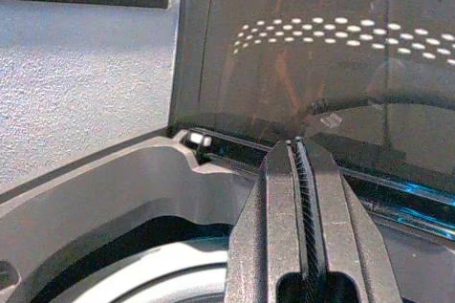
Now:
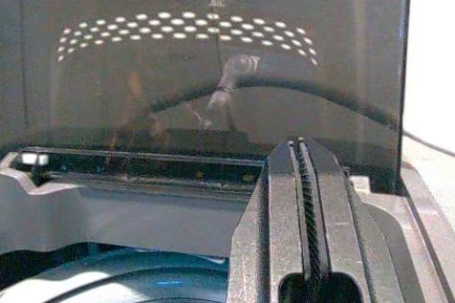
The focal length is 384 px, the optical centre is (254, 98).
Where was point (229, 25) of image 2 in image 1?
[411, 38]
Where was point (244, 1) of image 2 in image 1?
[433, 13]
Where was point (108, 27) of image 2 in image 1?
[283, 27]
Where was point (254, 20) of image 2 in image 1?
[442, 35]
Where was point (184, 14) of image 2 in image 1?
[361, 22]
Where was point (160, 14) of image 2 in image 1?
[336, 19]
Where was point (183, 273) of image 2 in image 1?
hidden
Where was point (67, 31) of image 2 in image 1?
[245, 27]
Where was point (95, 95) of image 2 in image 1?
[260, 90]
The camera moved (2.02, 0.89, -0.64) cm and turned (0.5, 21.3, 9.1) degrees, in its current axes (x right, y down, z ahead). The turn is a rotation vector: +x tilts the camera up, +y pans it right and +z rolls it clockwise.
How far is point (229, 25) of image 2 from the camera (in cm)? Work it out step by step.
Same point in image 1: (411, 38)
Lens distortion: small
Corrected for the turn = (411, 38) rotated by (-0.5, -21.3, -9.1) degrees = (251, 34)
Disparity in x = 251 − 229 = 22 px
Pixels from centre = 251 − 254 = -3 px
Depth = (focal length × move right − pixels from centre × move ahead) / disparity = (384 × 2.02 − (-3) × (-0.64)) / 22 = (775.68 − 1.92) / 22 = 773.76 / 22 = 35.2 cm
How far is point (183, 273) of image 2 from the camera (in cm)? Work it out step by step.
Same point in image 1: hidden, so can't triangulate
Estimated depth ≈ 41.9 cm
